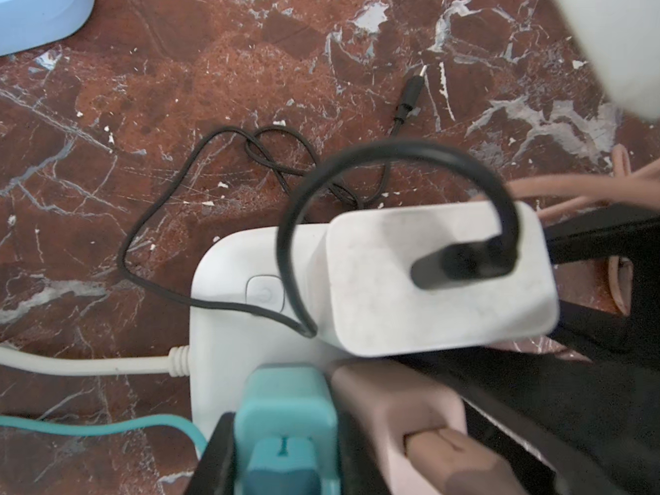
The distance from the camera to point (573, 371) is 7.6 cm.
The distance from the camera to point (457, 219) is 8.6 cm.
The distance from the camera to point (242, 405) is 8.2 cm.
